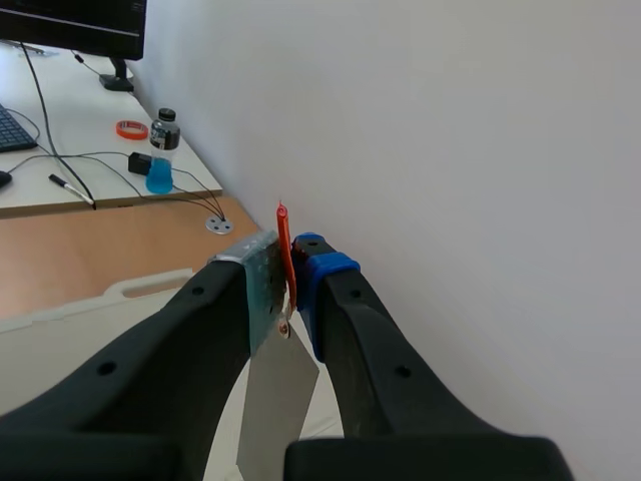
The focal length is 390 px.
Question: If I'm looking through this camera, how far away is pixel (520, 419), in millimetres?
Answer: approximately 623 mm

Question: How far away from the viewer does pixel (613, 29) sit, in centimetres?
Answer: approximately 46.0 cm

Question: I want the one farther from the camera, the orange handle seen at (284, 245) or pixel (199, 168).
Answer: pixel (199, 168)

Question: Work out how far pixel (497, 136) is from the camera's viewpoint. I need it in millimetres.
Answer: approximately 577 mm

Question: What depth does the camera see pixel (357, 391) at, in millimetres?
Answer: approximately 73 mm

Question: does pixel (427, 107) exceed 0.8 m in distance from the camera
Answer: no

